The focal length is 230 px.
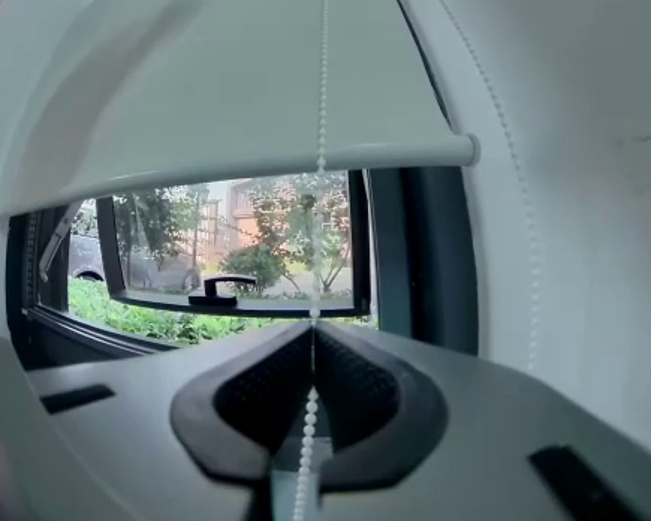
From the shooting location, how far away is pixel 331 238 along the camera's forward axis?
0.440 m

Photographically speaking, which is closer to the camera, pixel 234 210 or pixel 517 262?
pixel 517 262

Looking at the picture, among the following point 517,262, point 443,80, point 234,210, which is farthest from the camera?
point 234,210

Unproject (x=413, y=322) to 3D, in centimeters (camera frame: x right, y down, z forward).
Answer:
(8.8, 6.4, 22.3)

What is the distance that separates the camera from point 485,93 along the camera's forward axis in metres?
0.121

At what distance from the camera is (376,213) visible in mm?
222

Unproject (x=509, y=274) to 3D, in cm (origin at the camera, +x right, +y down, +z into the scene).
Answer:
(13.3, 1.6, 14.3)

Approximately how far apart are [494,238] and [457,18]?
193 millimetres

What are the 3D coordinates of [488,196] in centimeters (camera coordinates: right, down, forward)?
(13.0, -4.5, 15.3)

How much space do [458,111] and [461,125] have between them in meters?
0.014

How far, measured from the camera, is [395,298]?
0.222 metres

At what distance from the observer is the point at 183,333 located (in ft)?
2.162

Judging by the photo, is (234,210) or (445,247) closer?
(445,247)

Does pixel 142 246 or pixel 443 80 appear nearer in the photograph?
pixel 443 80

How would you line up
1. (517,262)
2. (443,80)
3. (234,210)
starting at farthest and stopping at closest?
(234,210) > (443,80) > (517,262)

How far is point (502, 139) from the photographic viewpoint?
0.399ft

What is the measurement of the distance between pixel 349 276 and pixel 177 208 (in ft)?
1.369

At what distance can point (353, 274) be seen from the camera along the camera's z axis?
446 mm

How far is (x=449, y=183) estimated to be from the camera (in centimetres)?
18.3

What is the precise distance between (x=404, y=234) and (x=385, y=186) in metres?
0.053

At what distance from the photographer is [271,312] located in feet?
1.574

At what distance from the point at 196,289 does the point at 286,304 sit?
21.8 centimetres

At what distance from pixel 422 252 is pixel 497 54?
0.176 m
